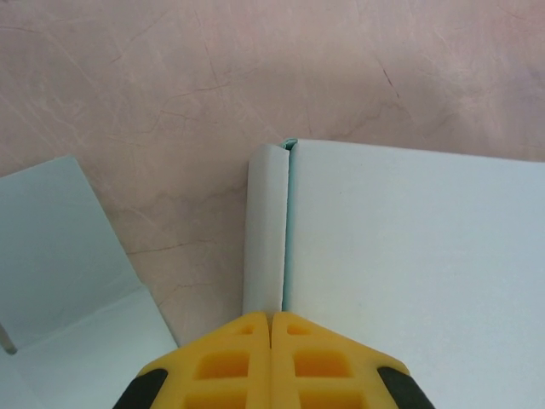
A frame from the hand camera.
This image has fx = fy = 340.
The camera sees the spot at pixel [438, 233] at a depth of 12cm.
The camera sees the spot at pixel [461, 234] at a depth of 12cm.
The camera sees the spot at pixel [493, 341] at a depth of 13cm.
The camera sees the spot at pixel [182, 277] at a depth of 12cm.
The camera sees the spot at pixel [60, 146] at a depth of 10cm.
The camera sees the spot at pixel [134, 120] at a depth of 11cm.
